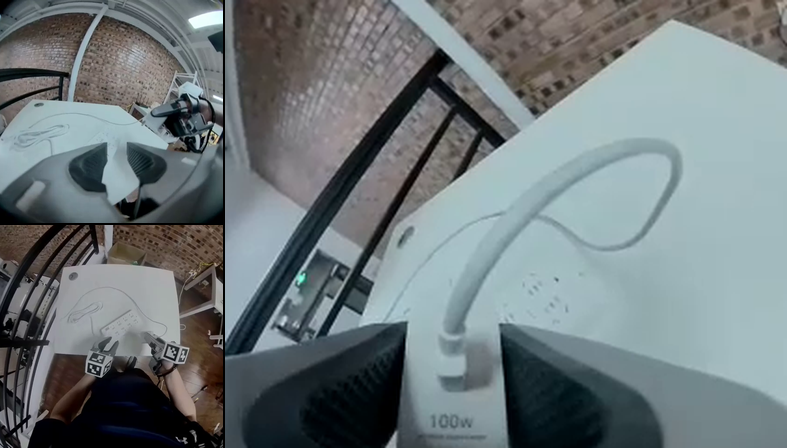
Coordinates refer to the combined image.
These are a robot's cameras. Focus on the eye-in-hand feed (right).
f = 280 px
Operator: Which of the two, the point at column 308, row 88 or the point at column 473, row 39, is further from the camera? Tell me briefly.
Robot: The point at column 308, row 88 lies farther out.
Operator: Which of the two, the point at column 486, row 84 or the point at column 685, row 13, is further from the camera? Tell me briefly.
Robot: The point at column 486, row 84 lies farther out.
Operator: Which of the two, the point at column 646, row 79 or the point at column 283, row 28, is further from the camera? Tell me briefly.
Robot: The point at column 283, row 28 lies farther out.
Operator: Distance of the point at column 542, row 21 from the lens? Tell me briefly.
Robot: About 927 mm from the camera.
